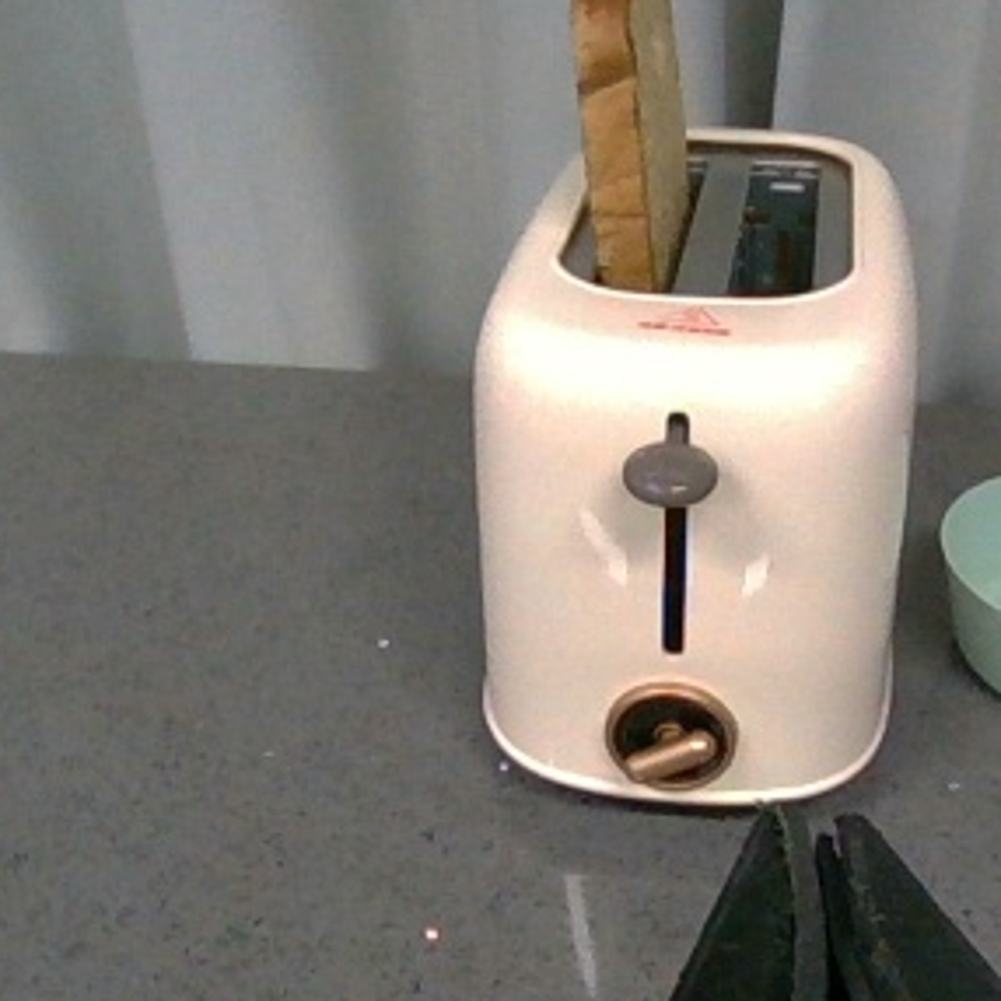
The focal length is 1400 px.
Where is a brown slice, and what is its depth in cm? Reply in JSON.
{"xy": [621, 1], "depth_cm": 39.7}
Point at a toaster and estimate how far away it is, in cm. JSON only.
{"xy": [698, 442], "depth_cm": 36.3}
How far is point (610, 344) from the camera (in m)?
0.368
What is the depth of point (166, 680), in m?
0.508
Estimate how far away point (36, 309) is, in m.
0.743
